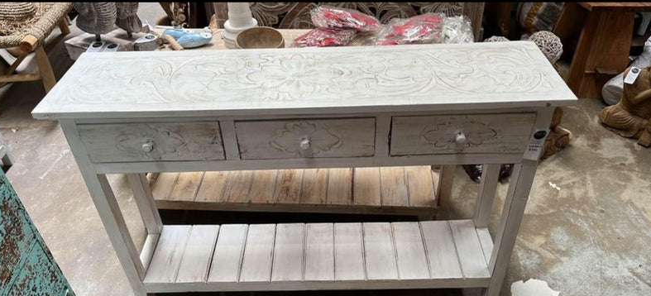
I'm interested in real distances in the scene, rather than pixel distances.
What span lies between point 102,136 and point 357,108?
0.62 meters

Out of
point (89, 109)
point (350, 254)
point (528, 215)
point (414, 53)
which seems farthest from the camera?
point (528, 215)

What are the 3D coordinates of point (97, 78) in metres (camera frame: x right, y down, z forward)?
(-0.59, -0.18, 1.18)

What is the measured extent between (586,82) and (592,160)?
70 centimetres

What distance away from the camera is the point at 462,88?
1114mm

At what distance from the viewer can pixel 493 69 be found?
119 cm

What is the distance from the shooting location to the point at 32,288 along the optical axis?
124 centimetres

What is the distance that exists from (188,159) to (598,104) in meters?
2.57

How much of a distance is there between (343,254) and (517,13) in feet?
9.29

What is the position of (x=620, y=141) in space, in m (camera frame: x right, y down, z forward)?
(1.57, -0.03, 2.43)

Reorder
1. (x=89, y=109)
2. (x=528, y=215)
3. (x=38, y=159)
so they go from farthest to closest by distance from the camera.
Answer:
(x=38, y=159)
(x=528, y=215)
(x=89, y=109)

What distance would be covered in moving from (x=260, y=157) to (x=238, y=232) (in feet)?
1.95

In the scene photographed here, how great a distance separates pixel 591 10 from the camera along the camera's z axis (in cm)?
253

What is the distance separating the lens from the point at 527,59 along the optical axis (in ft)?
4.02

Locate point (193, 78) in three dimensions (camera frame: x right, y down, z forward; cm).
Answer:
(-34, -18, 117)

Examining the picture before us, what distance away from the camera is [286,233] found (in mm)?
1645

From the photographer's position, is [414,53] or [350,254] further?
[350,254]

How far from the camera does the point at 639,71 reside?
233 cm

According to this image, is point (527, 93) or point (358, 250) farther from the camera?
point (358, 250)

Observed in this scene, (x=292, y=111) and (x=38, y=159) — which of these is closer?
(x=292, y=111)

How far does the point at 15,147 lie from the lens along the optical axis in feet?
8.07

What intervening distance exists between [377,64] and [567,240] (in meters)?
1.23

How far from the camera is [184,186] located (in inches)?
73.3
